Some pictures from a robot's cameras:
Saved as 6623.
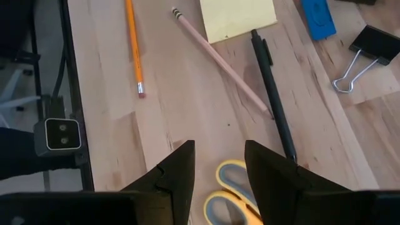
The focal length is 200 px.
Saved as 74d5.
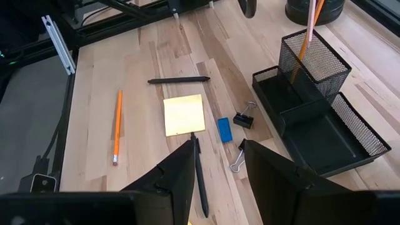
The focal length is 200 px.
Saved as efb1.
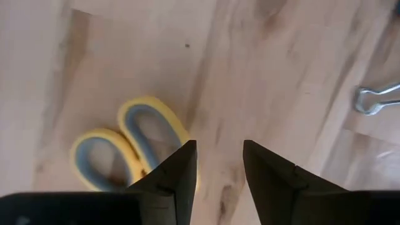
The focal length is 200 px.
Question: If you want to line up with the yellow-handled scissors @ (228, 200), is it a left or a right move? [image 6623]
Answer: right

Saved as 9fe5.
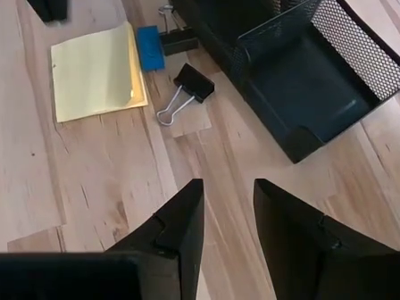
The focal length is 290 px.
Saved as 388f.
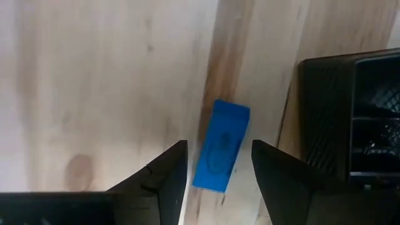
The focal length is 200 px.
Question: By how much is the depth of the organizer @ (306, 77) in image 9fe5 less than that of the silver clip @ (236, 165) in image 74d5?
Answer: 6.6cm

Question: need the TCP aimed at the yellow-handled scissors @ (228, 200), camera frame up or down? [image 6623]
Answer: down

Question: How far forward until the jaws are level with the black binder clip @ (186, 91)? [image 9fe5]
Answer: 15.9cm

